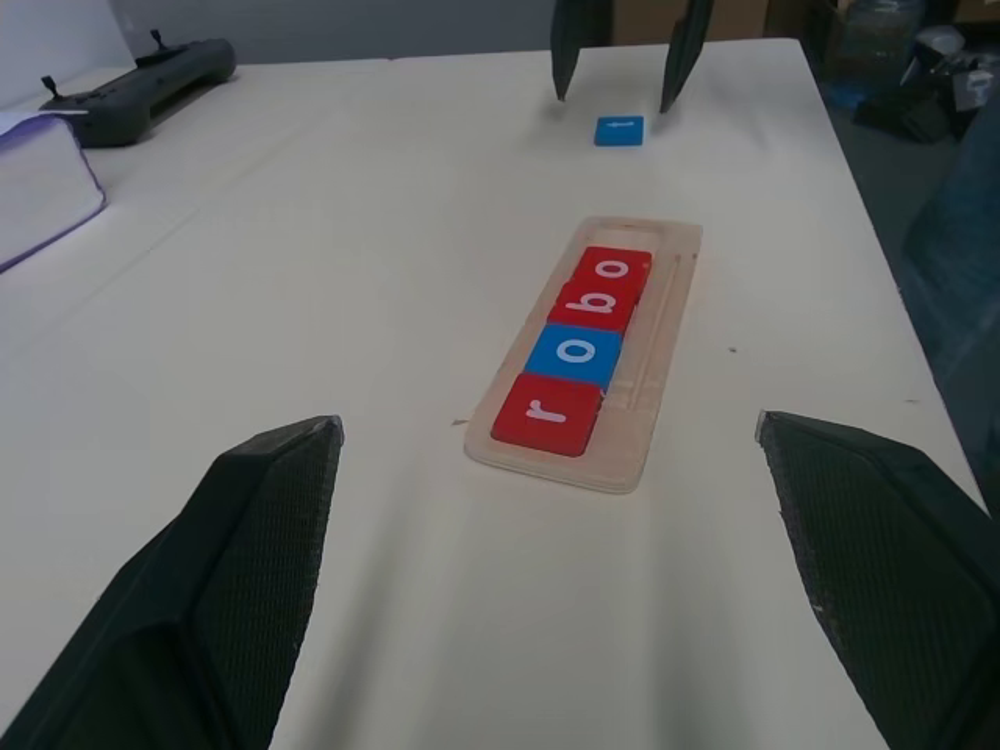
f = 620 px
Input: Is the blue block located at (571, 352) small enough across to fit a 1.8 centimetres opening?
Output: no
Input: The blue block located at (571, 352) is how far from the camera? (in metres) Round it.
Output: 0.26 metres
